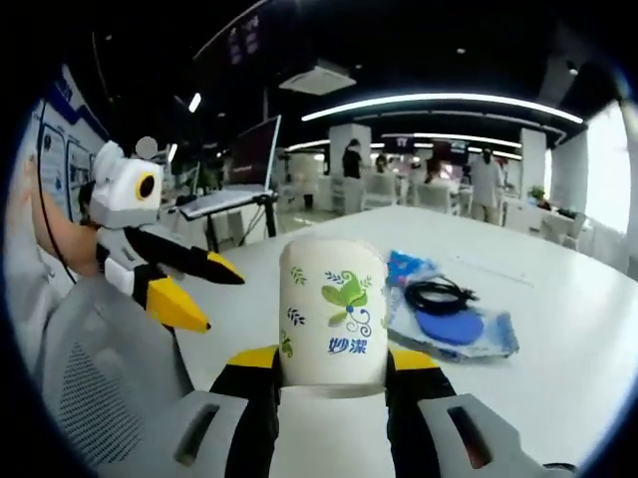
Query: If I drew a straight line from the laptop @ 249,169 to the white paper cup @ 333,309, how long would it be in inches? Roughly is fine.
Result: 27
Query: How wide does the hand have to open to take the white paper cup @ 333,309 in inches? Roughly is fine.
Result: 2
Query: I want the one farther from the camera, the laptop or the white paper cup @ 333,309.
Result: laptop
